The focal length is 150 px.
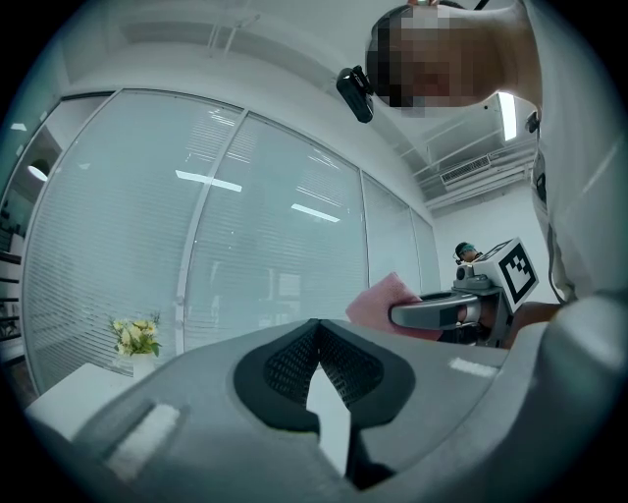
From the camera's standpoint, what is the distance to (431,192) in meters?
2.56

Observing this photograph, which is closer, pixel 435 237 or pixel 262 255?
pixel 262 255

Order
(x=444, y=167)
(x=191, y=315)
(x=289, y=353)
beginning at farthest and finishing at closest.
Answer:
(x=444, y=167) → (x=191, y=315) → (x=289, y=353)

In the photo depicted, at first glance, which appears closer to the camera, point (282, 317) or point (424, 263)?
point (282, 317)

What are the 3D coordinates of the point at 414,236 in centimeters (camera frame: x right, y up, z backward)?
(135.6, 16.6, -180.6)

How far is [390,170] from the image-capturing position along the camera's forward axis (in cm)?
180.6

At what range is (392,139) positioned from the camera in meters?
1.99

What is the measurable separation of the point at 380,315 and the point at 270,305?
598mm

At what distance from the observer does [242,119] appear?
76.4 centimetres

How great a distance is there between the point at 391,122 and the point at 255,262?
2536 millimetres

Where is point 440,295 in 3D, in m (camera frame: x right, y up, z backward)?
(0.179, -0.067, -0.171)

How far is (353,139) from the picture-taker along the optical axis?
1.45 m

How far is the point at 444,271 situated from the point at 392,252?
1943 mm

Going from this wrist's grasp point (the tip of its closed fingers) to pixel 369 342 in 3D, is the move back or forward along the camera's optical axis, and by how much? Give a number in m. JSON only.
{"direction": "back", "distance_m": 0.040}

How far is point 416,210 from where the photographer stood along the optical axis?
6.793ft

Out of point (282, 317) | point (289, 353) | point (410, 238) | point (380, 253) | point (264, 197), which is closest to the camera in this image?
point (289, 353)

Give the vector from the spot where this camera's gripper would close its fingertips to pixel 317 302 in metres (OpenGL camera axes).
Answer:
(0.004, -0.245, -0.686)

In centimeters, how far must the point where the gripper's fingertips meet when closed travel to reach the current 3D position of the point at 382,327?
10.4

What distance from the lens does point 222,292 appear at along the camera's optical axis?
55.5cm

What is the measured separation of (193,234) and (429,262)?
2.75m

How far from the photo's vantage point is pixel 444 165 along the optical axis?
206.6cm

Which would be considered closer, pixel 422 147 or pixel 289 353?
pixel 289 353

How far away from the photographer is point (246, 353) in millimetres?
57

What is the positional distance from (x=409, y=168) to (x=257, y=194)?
3.04m

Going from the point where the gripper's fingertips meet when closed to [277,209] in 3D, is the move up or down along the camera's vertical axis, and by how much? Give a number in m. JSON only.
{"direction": "up", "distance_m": 0.264}

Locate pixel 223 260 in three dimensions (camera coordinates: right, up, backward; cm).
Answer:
(-40.0, -5.4, -58.5)

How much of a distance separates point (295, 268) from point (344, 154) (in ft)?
3.83
